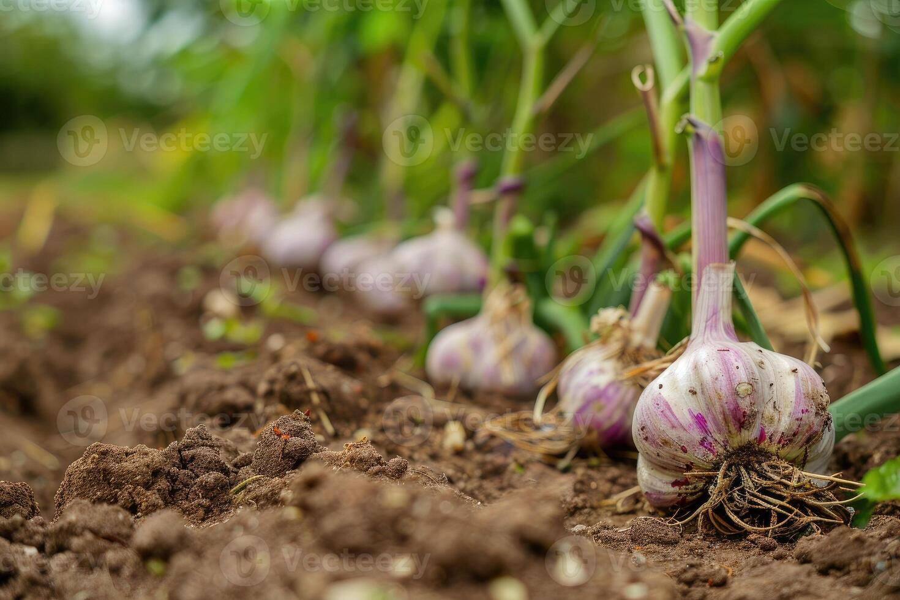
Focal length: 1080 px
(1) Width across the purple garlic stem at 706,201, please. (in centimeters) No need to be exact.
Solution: 1 centimetre
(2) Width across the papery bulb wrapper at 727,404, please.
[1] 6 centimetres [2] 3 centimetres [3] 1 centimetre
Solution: [1]
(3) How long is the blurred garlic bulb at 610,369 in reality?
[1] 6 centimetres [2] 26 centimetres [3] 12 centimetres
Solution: [1]
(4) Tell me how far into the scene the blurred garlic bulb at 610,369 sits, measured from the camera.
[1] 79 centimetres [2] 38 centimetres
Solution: [2]
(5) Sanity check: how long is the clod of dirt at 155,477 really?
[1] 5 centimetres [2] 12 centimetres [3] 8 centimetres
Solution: [1]
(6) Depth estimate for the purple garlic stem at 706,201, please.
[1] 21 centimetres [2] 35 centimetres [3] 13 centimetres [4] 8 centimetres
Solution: [2]
